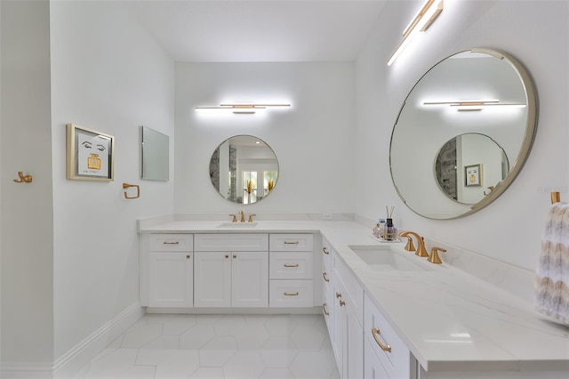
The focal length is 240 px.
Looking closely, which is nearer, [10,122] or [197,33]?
[10,122]

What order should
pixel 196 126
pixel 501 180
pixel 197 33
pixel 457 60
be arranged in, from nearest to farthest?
pixel 501 180 → pixel 457 60 → pixel 197 33 → pixel 196 126

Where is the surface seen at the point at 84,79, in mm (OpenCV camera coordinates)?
(-1405, -770, 1699)

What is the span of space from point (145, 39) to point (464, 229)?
312 centimetres

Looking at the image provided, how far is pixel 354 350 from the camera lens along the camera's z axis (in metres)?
1.22

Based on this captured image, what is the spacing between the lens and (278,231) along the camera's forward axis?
2.39 metres

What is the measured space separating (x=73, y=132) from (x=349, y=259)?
1.91 m

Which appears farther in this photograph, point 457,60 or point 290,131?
point 290,131

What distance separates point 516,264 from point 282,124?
2.55 metres

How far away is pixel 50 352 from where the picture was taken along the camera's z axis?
1488mm

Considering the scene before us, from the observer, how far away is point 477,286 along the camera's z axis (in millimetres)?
997

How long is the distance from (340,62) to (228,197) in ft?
7.16

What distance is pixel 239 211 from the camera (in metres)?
3.02

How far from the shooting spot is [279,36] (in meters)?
2.53

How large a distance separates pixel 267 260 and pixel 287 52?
2333 mm

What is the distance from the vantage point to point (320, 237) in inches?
95.6

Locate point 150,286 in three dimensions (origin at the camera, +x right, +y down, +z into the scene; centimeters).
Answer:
(-130, 94, 236)

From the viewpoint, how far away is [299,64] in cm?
303

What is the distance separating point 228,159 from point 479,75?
8.26ft

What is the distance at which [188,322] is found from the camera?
2297 millimetres

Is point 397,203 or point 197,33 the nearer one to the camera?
point 397,203

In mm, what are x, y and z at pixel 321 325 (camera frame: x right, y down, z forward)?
(342, 1258, 2250)

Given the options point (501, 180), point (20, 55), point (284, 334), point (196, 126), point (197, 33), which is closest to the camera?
point (501, 180)
